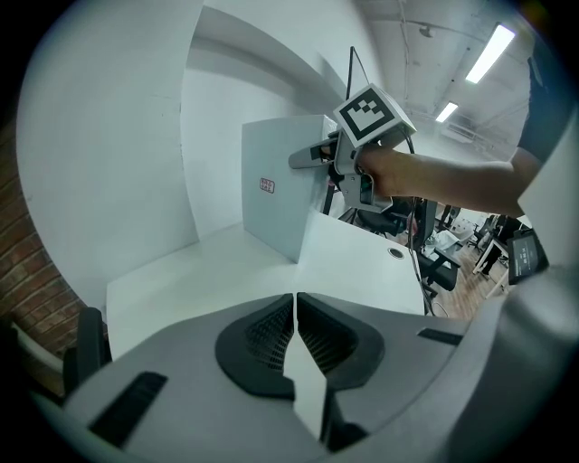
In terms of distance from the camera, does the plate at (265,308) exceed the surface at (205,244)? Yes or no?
No plate visible.

the depth at the surface at (283,329)? (Unit: cm) Number only.
8.7

For this image, determine the depth of the surface at (362,262). (Unit: cm) Number only.
37.0

Find any box and give the pixel.
(280,195)

